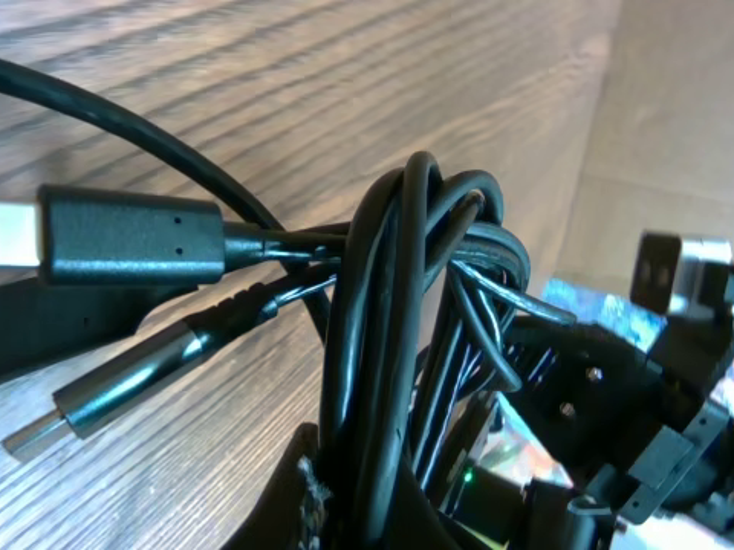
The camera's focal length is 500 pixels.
nearer to lens (the spot at column 659, row 37 / the spot at column 236, row 119): spot at column 236, row 119
dist the spot at column 441, row 199 to the spot at column 120, row 526 (inches): 6
Euclidean distance the spot at column 236, row 119 to the spot at column 138, row 274 (inches): 3
measured depth of the spot at column 138, row 274 (inches): 3
more distant of the spot at column 233, row 257 / the spot at column 120, row 526: spot at column 120, row 526
